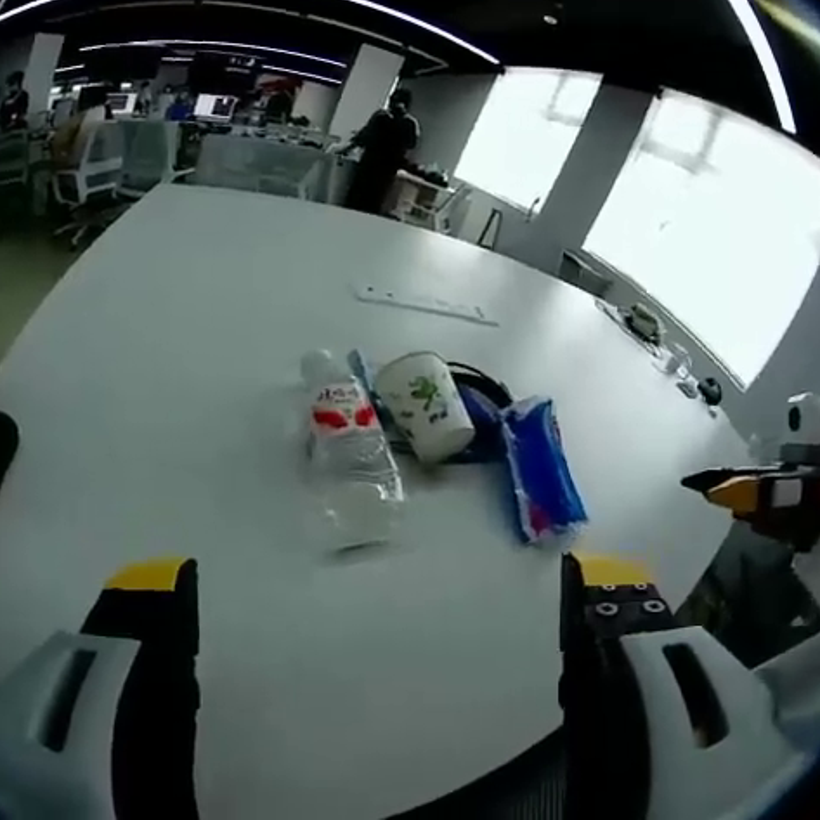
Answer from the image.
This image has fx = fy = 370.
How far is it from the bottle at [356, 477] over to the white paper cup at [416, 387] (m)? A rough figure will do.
0.09

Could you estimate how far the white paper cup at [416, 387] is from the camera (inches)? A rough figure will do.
12

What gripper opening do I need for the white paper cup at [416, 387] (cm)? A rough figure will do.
6

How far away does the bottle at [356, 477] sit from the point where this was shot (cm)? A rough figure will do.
28

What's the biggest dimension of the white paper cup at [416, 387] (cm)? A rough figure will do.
9

